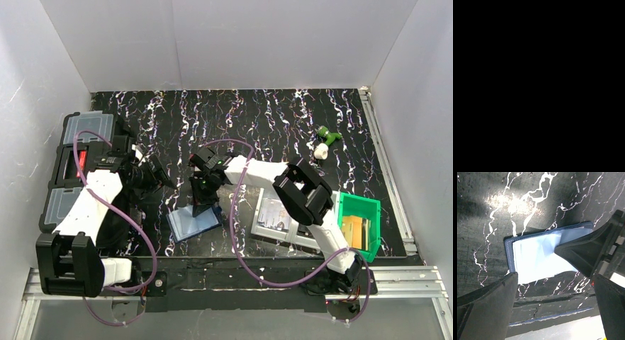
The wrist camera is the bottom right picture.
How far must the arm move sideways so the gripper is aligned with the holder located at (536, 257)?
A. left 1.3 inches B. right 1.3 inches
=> A. left 1.3 inches
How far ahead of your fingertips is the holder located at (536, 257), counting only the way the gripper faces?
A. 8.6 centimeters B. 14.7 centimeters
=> A. 8.6 centimeters
